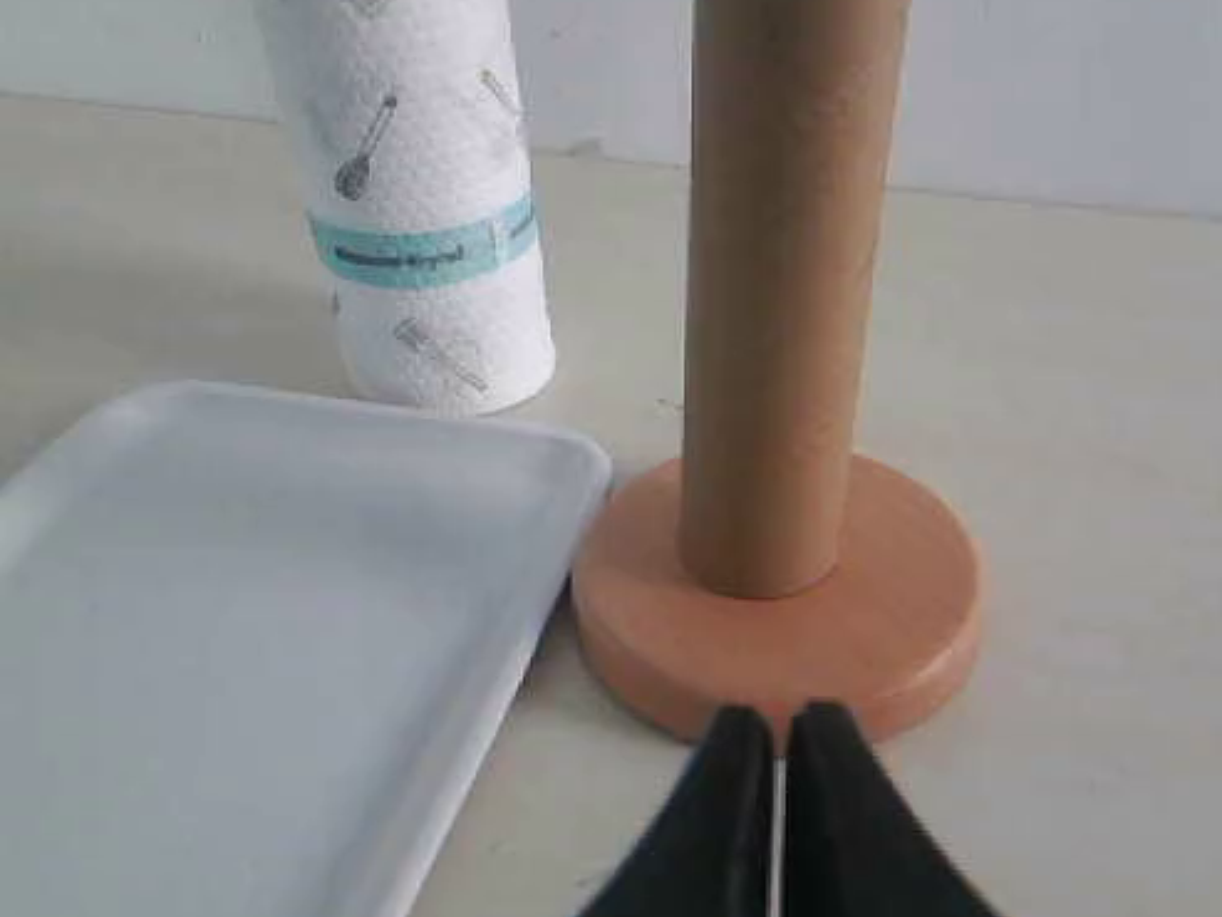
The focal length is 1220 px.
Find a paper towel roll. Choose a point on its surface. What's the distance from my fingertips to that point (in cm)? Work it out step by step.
Where the fingertips would meet: at (784, 791), depth: about 12.0 cm
Paper towel roll: at (410, 159), depth: about 40.7 cm
Forward = object depth - fingertip depth = 40.7 - 12.0 = 28.7 cm
Right of the fingertips: about -12.5 cm
Down from the fingertips: about -13.4 cm
Total distance = sqrt(forward^2 + right^2 + down^2) = sqrt(28.7^2 + (-12.5)^2 + (-13.4)^2) = 34.1 cm
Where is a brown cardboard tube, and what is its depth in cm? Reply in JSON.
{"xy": [782, 244], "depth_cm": 30.0}
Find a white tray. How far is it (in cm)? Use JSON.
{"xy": [224, 667], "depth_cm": 35.9}
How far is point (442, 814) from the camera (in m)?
0.314
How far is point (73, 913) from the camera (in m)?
0.292
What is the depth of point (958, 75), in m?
0.627
